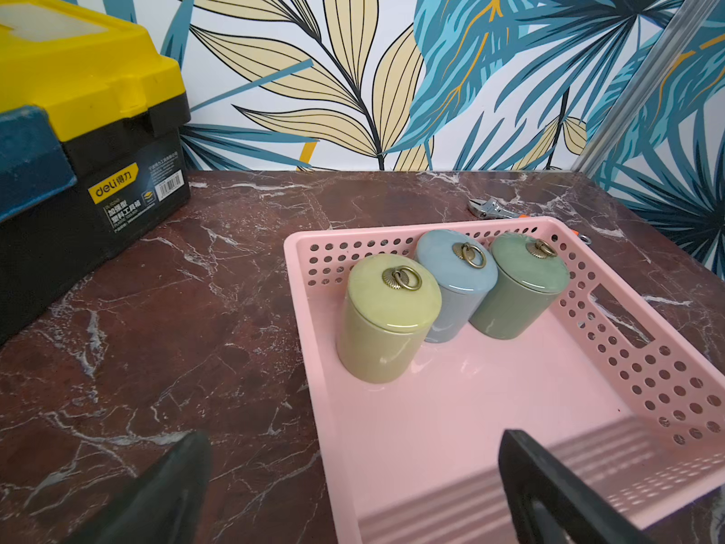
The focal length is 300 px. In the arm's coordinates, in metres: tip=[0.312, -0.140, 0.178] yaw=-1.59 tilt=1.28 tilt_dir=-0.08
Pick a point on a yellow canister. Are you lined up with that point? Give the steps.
Yellow canister: pixel (391, 320)
Spot straight below the gripper: (307, 533)
Offset right in the picture ≈ 0.043 m
Offset up in the picture ≈ 0.106 m
Picture right, in the arm's axes = (cos(yaw), sin(yaw)) = (cos(-1.59), sin(-1.59)) = (-0.019, -1.000)
Picture up, in the arm's axes = (-sin(yaw), cos(yaw)) = (1.000, -0.019)
Move = offset right × picture right + offset up × picture up = 0.043 × (-0.019, -1.000) + 0.106 × (1.000, -0.019) = (0.105, -0.045) m
New position = tip + move = (0.312, -0.140) + (0.105, -0.045) = (0.417, -0.185) m
Distance to move = √(0.105² + (-0.045)²) = 0.114 m
Lined up (within 0.02 m)? 0.114 ≥ 0.02, so no
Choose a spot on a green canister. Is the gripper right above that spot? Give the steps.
Green canister: pixel (517, 287)
Spot straight below the gripper: (307, 533)
Offset right in the picture ≈ 0.176 m
Offset up in the picture ≈ 0.166 m
Picture right, in the arm's axes = (cos(yaw), sin(yaw)) = (cos(-1.59), sin(-1.59)) = (-0.019, -1.000)
Picture up, in the arm's axes = (-sin(yaw), cos(yaw)) = (1.000, -0.019)
Move = offset right × picture right + offset up × picture up = 0.176 × (-0.019, -1.000) + 0.166 × (1.000, -0.019) = (0.163, -0.179) m
New position = tip + move = (0.312, -0.140) + (0.163, -0.179) = (0.475, -0.319) m
Distance to move = √(0.163² + (-0.179)²) = 0.242 m
Lined up (within 0.02 m)? 0.242 ≥ 0.02, so no
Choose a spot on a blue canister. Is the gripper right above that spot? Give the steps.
Blue canister: pixel (456, 283)
Spot straight below the gripper: (307, 533)
Offset right in the picture ≈ 0.106 m
Offset up in the picture ≈ 0.152 m
Picture right, in the arm's axes = (cos(yaw), sin(yaw)) = (cos(-1.59), sin(-1.59)) = (-0.019, -1.000)
Picture up, in the arm's axes = (-sin(yaw), cos(yaw)) = (1.000, -0.019)
Move = offset right × picture right + offset up × picture up = 0.106 × (-0.019, -1.000) + 0.152 × (1.000, -0.019) = (0.150, -0.109) m
New position = tip + move = (0.312, -0.140) + (0.150, -0.109) = (0.462, -0.249) m
Distance to move = √(0.150² + (-0.109)²) = 0.185 m
Lined up (within 0.02 m)? 0.185 ≥ 0.02, so no
